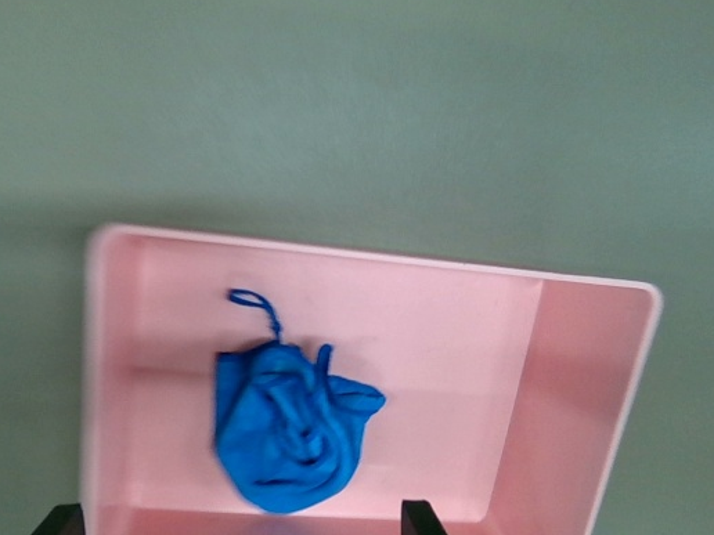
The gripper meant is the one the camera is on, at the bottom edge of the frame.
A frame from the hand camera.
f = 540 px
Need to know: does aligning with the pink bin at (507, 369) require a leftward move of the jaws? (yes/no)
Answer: no
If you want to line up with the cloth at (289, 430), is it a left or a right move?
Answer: Pretty sure it's right.
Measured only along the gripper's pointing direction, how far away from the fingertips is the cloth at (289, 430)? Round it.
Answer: Around 19 centimetres forward.
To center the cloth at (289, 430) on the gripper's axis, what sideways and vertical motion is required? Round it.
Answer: It's 2 centimetres right and 4 centimetres down in the gripper's frame.
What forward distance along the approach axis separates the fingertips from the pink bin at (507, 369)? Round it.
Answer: Around 25 centimetres forward.
